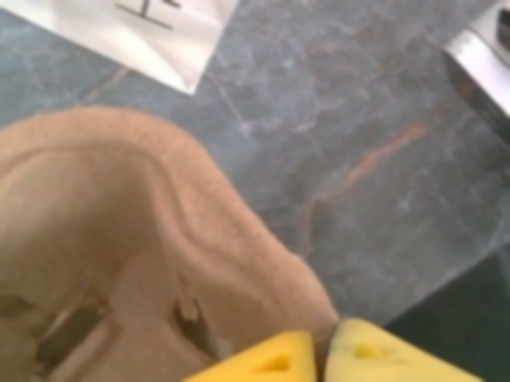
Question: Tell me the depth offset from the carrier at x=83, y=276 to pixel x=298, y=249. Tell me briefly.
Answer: From the camera, pixel x=298, y=249 is more distant than the carrier at x=83, y=276 by 0.085 m.

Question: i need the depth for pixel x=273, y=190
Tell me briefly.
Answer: Pixel x=273, y=190 has a depth from the camera of 0.236 m.

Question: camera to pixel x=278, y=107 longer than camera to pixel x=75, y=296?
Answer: Yes.

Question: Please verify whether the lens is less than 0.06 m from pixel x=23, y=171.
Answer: No.

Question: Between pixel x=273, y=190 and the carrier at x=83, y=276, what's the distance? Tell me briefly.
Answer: The distance separating pixel x=273, y=190 and the carrier at x=83, y=276 is roughly 0.103 m.

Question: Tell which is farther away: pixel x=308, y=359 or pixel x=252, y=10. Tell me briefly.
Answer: Of the pair pixel x=308, y=359 and pixel x=252, y=10, the one farther out is pixel x=252, y=10.

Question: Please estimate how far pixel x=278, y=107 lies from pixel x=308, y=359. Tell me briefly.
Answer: distance from pixel x=278, y=107 to pixel x=308, y=359 is roughly 0.177 m

